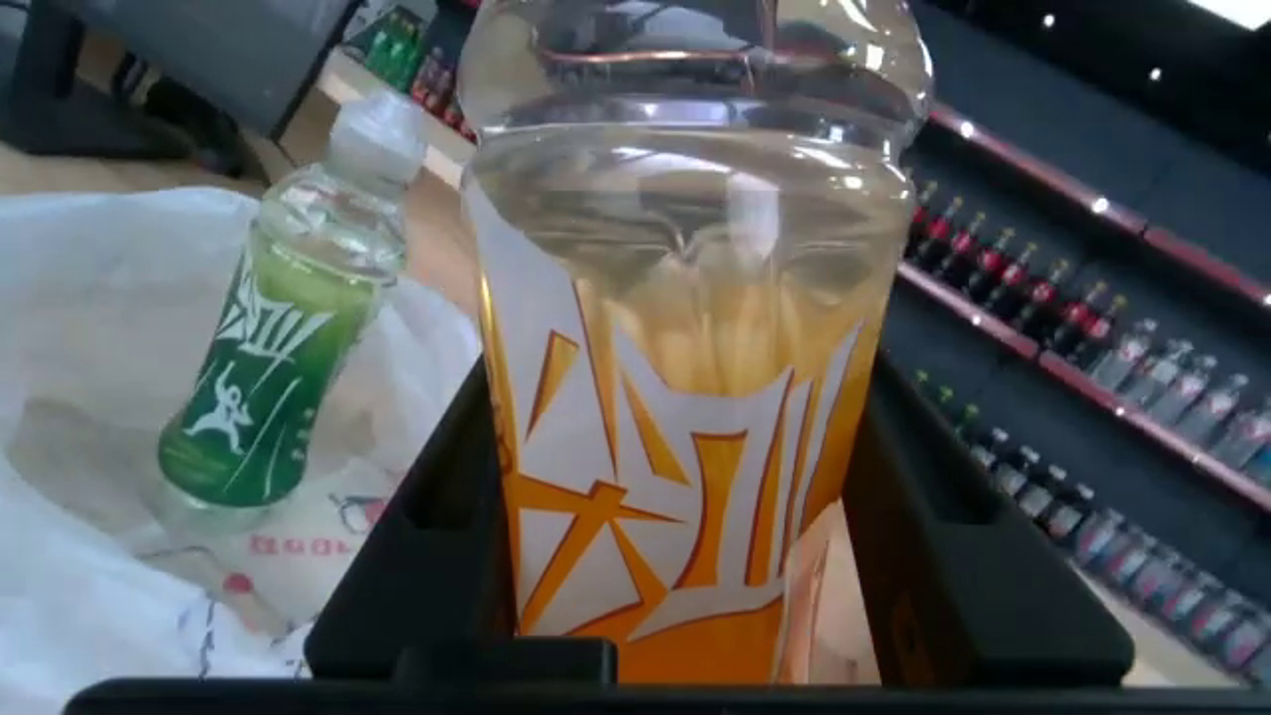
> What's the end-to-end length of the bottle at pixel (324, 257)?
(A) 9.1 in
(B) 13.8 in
(A)
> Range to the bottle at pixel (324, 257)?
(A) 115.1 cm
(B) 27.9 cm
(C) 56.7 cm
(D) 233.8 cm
(B)
